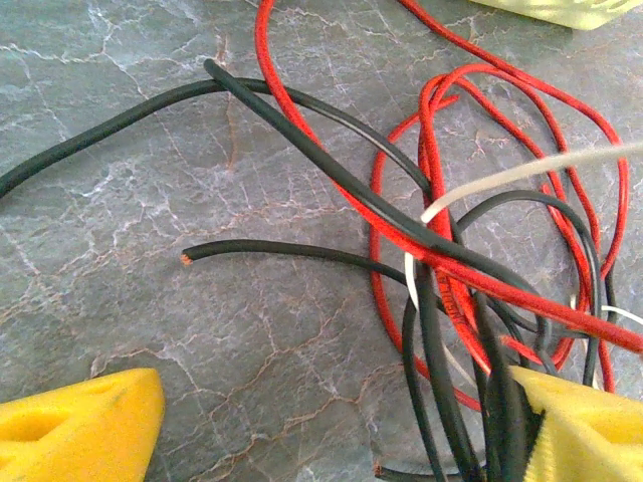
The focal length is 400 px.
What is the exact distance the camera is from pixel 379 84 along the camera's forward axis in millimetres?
147

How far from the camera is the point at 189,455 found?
0.10 meters

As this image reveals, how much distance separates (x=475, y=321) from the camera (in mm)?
98

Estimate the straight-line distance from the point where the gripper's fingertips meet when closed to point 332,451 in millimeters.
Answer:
34

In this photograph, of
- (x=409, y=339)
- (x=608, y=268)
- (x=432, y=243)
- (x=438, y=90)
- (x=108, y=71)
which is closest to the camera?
(x=432, y=243)

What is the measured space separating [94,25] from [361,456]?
5.60 inches

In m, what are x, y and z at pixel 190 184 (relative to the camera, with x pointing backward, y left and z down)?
(-0.108, 0.035, -0.016)

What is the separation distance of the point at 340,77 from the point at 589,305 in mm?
150

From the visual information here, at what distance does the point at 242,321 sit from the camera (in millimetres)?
109

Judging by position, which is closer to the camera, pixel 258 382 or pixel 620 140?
pixel 258 382

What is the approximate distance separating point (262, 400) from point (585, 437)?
74 millimetres

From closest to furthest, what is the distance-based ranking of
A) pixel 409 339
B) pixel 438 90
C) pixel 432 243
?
pixel 432 243 → pixel 409 339 → pixel 438 90

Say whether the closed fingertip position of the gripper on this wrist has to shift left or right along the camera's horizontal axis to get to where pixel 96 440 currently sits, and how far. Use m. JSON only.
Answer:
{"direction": "left", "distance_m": 0.041}

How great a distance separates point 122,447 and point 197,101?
0.291ft

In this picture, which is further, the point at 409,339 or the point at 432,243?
the point at 409,339

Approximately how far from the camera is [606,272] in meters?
0.19

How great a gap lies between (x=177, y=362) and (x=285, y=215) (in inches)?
1.99

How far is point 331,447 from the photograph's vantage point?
0.11 m

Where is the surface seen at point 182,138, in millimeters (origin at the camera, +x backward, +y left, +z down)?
(-109, 37, -29)

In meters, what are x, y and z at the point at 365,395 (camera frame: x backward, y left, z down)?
(-0.122, -0.015, 0.048)

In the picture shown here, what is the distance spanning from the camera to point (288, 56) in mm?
130

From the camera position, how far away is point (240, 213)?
0.11 metres

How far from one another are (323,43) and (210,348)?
108 millimetres

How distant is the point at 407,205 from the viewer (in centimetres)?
14.4

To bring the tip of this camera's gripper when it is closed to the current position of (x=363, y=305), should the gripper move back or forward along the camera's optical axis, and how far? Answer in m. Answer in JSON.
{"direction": "forward", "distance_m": 0.034}

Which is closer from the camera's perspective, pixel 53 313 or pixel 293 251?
pixel 53 313

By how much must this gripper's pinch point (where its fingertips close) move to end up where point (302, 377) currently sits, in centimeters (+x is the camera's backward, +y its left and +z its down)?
(-2.0, 0.5, 0.4)
